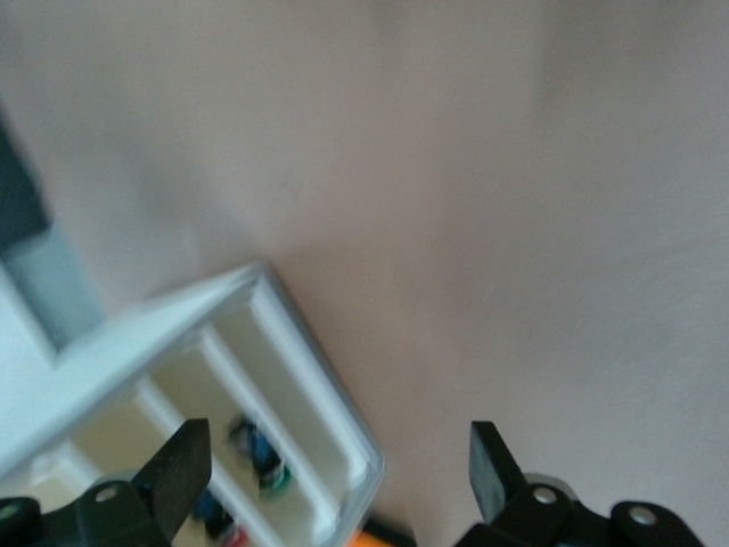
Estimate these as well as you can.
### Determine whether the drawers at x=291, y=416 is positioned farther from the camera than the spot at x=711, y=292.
Yes

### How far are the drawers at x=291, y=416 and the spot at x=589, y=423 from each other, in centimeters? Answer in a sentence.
Taking depth into account, the drawers at x=291, y=416 and the spot at x=589, y=423 are 27.1 cm apart.

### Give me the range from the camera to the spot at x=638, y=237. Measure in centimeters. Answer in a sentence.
The spot at x=638, y=237 lies at roughly 24.6 cm from the camera.

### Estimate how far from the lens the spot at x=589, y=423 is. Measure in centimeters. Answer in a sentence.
In this image, the depth of the spot at x=589, y=423 is roughly 33.0 cm.

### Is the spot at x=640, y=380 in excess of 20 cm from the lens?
Yes

